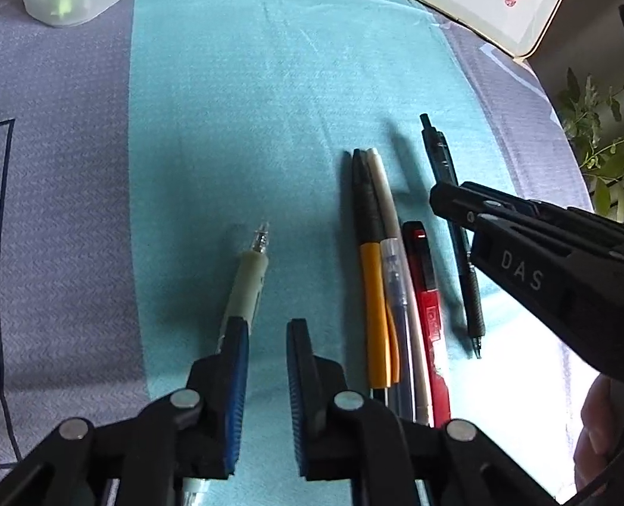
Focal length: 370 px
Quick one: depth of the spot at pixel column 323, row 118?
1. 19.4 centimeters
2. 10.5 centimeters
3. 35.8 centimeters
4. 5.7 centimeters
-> 1. 19.4 centimeters
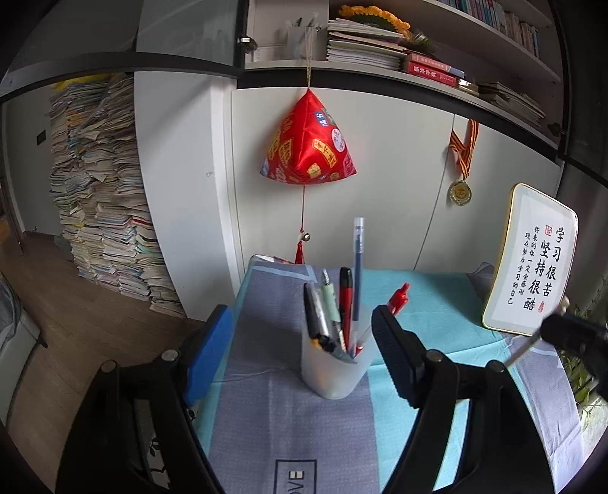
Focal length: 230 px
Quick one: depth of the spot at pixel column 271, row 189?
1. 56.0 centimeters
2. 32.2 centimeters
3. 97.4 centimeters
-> 1. 56.0 centimeters
